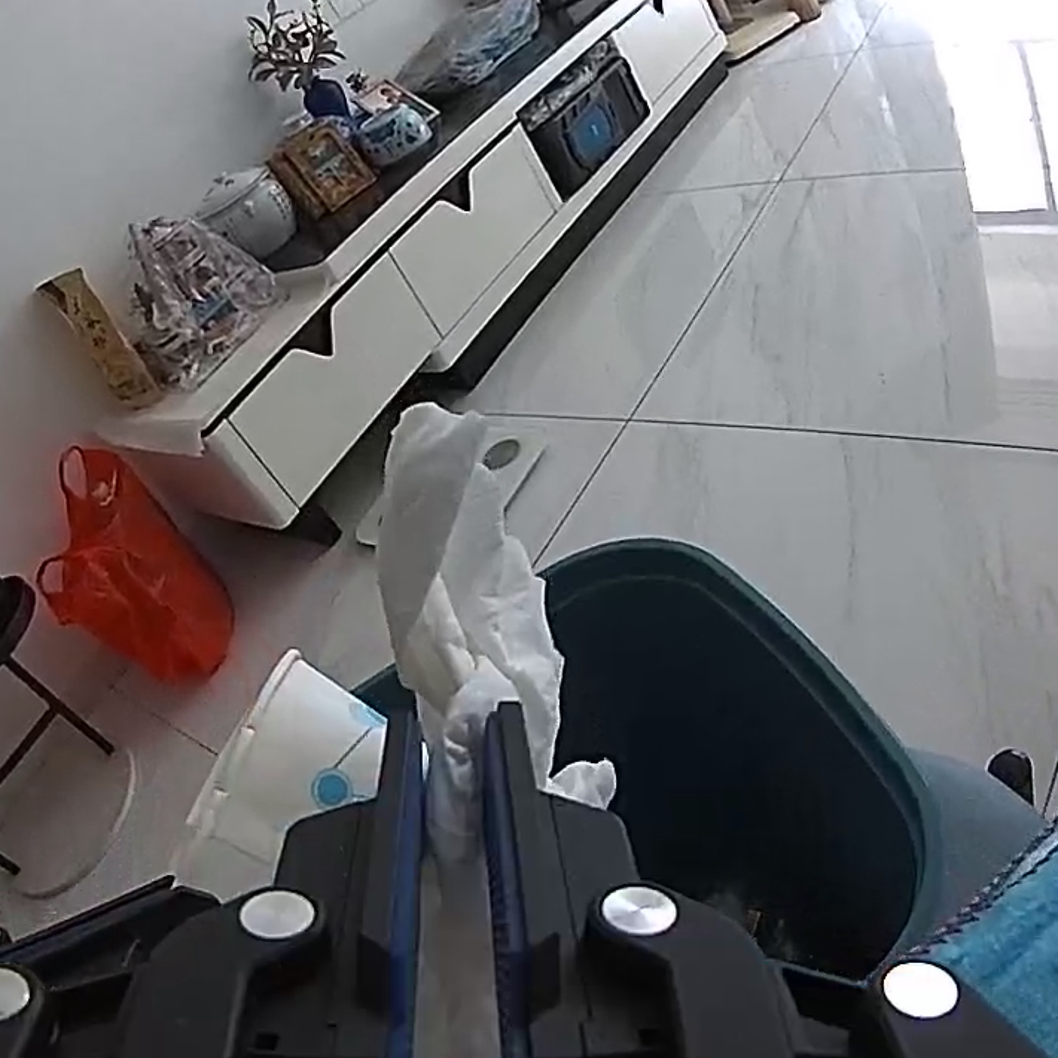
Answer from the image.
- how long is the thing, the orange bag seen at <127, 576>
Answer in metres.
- Probably 0.380m.
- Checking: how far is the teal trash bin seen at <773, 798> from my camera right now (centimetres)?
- Depth: 29.3cm.
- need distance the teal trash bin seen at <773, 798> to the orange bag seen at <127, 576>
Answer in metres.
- About 1.296m apart.
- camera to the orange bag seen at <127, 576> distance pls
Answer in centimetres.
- Its depth is about 142.5cm.
